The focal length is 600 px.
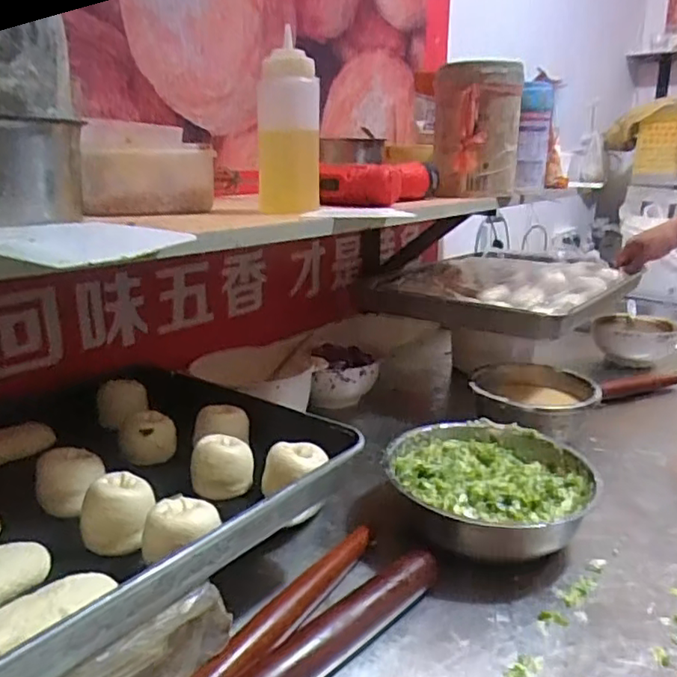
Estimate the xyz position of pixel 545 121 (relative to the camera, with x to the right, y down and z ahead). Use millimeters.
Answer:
(349, -365, 1006)

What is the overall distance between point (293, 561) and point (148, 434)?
207mm

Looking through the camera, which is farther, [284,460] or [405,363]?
[405,363]

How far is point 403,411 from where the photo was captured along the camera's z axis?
1052 millimetres

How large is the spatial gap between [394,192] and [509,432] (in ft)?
1.154

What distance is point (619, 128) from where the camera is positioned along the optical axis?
2464mm

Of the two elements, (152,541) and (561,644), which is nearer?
(152,541)

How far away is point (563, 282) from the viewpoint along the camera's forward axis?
1170 millimetres

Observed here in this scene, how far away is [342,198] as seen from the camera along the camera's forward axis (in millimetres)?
756

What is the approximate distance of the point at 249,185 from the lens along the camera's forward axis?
0.919m

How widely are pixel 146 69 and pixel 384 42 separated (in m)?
0.544

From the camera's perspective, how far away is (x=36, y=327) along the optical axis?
0.749m

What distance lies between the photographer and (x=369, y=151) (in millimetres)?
1013

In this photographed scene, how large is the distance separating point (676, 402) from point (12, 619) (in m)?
1.118

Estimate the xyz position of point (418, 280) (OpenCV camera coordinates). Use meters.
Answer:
(0.174, -0.126, 1.296)

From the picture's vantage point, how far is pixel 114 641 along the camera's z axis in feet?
1.300

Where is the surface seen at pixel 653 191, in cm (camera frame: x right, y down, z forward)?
(116.7, -54.6, 221.3)

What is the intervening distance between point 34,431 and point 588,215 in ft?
7.225

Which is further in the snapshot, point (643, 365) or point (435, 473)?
point (643, 365)

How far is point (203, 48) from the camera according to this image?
0.903 metres

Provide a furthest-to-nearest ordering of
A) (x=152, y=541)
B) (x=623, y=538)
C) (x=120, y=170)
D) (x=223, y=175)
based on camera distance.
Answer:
(x=223, y=175) > (x=623, y=538) > (x=120, y=170) > (x=152, y=541)

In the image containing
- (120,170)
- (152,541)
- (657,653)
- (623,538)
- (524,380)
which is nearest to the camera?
(152,541)

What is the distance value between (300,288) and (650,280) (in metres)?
1.133
